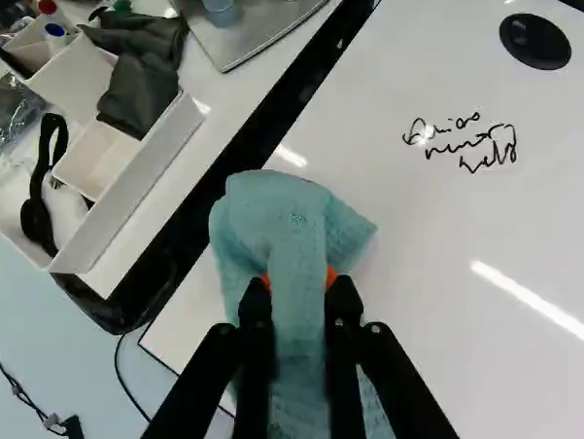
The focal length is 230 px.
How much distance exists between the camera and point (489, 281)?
195mm

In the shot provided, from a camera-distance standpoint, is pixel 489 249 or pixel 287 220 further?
pixel 489 249

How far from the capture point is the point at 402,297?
0.195 m

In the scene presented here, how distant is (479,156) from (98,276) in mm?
433

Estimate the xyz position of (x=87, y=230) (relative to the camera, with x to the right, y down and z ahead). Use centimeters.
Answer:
(-21.2, 1.1, 24.2)

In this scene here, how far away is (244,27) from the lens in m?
0.348

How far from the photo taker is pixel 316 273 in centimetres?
12.3

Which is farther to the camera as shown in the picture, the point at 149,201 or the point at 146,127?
the point at 149,201

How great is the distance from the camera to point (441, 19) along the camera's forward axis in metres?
0.280

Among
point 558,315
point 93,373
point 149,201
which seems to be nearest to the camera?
point 558,315

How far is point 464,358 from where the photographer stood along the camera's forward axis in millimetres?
178

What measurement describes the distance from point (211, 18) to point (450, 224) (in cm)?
42.9

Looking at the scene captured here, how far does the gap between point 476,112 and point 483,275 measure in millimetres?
172

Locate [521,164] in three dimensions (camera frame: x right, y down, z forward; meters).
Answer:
(0.230, -0.056, 0.225)

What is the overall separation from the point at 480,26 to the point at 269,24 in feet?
0.897

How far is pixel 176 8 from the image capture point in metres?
0.372

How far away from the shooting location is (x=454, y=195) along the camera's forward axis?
0.219 meters

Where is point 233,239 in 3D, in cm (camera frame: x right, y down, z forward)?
(-4.1, 1.5, 16.4)

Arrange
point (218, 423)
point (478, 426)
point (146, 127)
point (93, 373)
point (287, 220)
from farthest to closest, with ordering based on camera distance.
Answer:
point (93, 373), point (218, 423), point (146, 127), point (478, 426), point (287, 220)

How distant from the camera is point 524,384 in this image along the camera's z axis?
0.170 m

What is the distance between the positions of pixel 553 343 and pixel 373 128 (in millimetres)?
250

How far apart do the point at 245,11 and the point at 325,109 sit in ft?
0.796

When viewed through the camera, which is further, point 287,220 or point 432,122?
point 432,122
